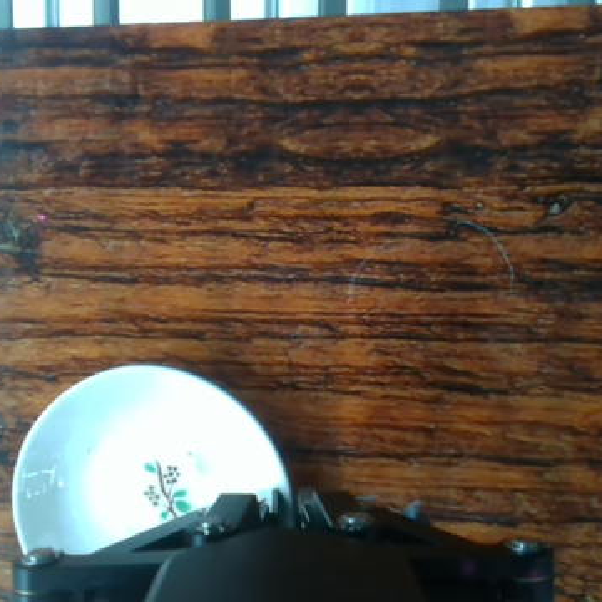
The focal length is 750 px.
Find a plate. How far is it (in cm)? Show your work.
Pixel: (146, 443)
Edge pixels: (14, 484), (252, 420)
Size in pixels = sqrt((252 - 14)^2 + (484 - 420)^2) = 246 px
Actual size: about 8.3 cm
Distance from the camera = focal length * actual size / size in pixels = 750 * 8.3 / 246 = 25.3 cm
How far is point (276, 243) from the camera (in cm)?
26.8
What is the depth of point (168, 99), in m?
0.268
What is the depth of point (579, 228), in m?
0.251
